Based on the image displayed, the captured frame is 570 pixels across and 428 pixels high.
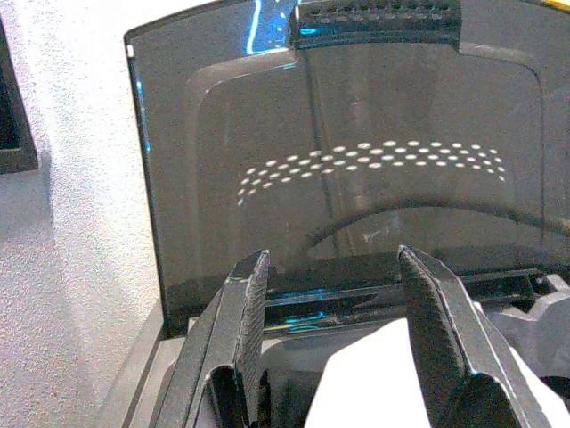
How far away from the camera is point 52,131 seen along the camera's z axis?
486mm

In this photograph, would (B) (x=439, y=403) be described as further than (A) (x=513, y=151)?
No

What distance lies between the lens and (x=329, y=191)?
38.4cm

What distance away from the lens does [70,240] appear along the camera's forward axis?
0.524m

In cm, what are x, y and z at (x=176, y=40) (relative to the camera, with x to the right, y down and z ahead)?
(-10.3, -15.6, 33.1)

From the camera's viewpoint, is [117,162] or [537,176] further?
[117,162]

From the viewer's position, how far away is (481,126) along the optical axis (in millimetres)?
387

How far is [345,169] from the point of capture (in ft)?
1.253

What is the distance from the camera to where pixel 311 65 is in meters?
0.351

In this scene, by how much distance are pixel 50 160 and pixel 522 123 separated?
590mm

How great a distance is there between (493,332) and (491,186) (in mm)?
384

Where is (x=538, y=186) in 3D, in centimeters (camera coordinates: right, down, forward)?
(28.5, -2.7, 41.1)

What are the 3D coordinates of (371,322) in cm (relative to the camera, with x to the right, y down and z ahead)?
(8.5, 11.5, 37.4)

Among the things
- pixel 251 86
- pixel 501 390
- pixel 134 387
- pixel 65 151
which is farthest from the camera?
pixel 65 151

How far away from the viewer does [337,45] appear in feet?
1.145

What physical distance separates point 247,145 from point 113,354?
17.67 inches

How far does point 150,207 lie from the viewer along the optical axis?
0.354m

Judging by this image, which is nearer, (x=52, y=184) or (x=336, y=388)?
(x=336, y=388)

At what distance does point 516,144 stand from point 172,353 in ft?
1.354

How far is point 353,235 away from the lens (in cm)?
40.0

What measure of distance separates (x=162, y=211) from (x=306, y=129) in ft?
0.539

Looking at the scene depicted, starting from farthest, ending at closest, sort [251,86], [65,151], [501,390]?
[65,151] → [251,86] → [501,390]

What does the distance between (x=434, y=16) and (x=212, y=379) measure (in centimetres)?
38.8
